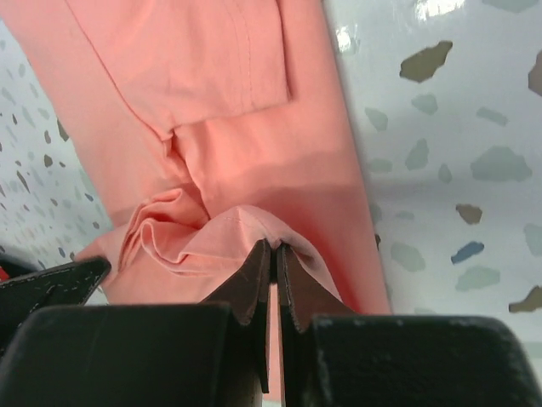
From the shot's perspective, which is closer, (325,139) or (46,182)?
(325,139)

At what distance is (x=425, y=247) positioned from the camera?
0.159 m

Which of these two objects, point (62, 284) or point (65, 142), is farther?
point (65, 142)

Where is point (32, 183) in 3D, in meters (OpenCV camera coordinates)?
(-0.251, -0.021, 0.353)

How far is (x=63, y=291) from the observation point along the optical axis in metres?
0.233

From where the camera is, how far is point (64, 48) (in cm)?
22.1

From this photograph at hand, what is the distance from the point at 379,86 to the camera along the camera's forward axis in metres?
0.138

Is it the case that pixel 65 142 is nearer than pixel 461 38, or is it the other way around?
pixel 461 38

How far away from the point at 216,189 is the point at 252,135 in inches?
1.72

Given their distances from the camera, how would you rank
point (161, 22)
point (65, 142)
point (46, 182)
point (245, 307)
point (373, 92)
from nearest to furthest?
point (245, 307) → point (373, 92) → point (161, 22) → point (65, 142) → point (46, 182)

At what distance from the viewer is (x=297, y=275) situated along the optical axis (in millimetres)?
101

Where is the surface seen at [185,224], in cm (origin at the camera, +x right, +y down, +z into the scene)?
(-5.5, 1.3, 21.6)

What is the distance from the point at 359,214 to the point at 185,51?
0.118m

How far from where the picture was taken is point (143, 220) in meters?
0.211

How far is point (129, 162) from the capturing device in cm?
23.4

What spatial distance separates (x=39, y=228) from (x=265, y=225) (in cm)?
36.8

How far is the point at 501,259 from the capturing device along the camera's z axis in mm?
143

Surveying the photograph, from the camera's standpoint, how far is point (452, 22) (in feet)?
0.383

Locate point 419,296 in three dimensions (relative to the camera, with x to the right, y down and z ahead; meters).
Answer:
(0.078, 0.049, 0.172)

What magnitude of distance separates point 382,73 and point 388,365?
0.428 feet

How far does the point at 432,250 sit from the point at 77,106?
249 mm

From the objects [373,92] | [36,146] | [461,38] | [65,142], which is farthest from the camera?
[36,146]
